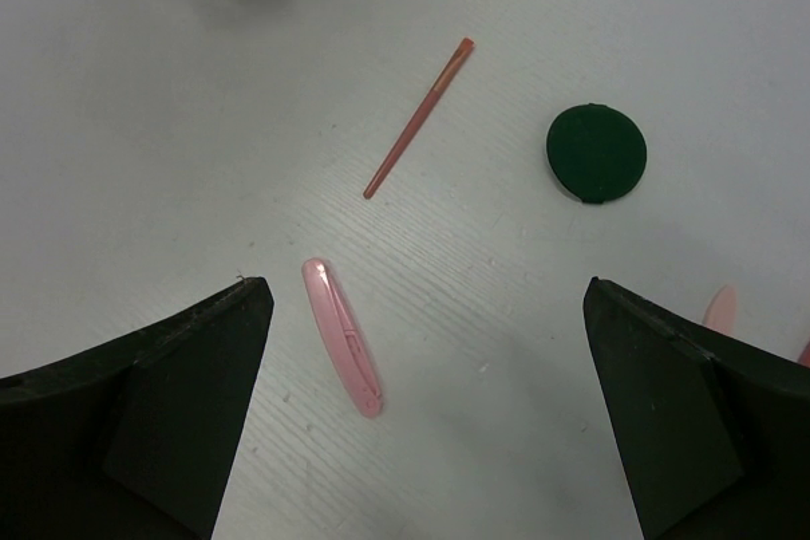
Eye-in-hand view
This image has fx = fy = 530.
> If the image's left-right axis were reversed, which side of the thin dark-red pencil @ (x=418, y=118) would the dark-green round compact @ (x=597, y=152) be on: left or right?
left
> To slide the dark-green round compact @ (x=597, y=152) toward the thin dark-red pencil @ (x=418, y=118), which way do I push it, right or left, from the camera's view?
left
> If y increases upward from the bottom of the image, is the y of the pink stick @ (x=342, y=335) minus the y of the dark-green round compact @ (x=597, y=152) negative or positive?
negative
